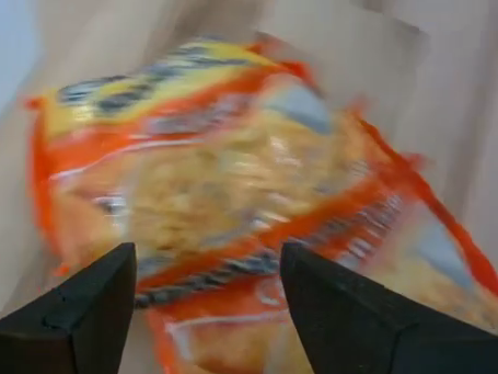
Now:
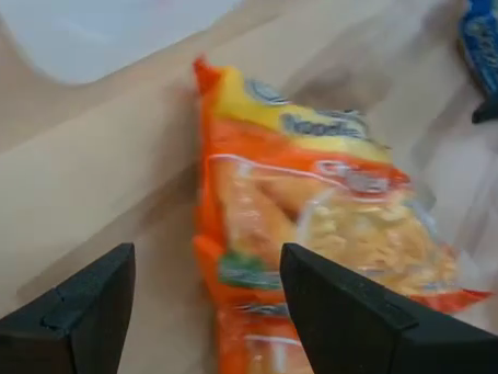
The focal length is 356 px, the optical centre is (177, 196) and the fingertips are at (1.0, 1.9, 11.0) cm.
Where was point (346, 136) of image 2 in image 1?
[166, 81]
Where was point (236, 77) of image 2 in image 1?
[49, 95]
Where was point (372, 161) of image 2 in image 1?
[209, 87]
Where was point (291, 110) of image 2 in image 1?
[104, 92]
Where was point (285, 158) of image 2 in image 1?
[105, 147]
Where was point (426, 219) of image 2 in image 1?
[310, 106]
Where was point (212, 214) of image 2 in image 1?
[56, 238]
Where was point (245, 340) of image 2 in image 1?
[170, 332]
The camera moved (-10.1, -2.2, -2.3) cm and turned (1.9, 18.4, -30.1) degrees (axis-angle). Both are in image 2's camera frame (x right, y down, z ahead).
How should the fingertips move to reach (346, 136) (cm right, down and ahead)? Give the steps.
Same point in image 1: (166, 81)
Lens distortion: small
Without the rotation = (166, 81) rotated by (-1.9, -18.4, 30.1) degrees = (112, 70)
Disparity in x = 112 - 346 = -234 px
Pixels from centre = 112 - 177 = -65 px
Depth = (focal length * move right - pixels from centre * move ahead) / disparity = (356 * (-10.1) - (-65) * (-2.3)) / (-234) = (-3595.6 - 149.5) / (-234) = -3745.1 / (-234) = 16.0 cm
Right of the camera = (x - centre x) * depth / focal length = (346 - 177) * 16.0 / 356 = 7.6 cm
Down from the camera = (y - centre y) * depth / focal length = (136 - 196) * 16.0 / 356 = -2.7 cm
Offset = (right, down, depth) - fingertips = (7.6, -2.7, 16.0) - (1.0, 1.9, 11.0) = (6.6, -4.6, 5.0) cm
Would closing now pinch that exact spot? no
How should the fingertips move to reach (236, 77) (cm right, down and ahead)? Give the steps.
Same point in image 1: (49, 95)
Lens distortion: small
Without the rotation = (49, 95) rotated by (-1.9, -18.4, 30.1) degrees = (-12, 3)
Disparity in x = -12 - 236 = -248 px
Pixels from centre = -12 - 177 = -189 px
Depth = (focal length * move right - pixels from centre * move ahead) / disparity = (356 * (-10.1) - (-189) * (-2.3)) / (-248) = (-3595.6 - 434.7) / (-248) = -4030.3 / (-248) = 16.3 cm
Right of the camera = (x - centre x) * depth / focal length = (236 - 177) * 16.3 / 356 = 2.7 cm
Down from the camera = (y - centre y) * depth / focal length = (77 - 196) * 16.3 / 356 = -5.4 cm
Offset = (right, down, depth) - fingertips = (2.7, -5.4, 16.3) - (1.0, 1.9, 11.0) = (1.7, -7.3, 5.3) cm
Would closing now pinch that exact spot? no
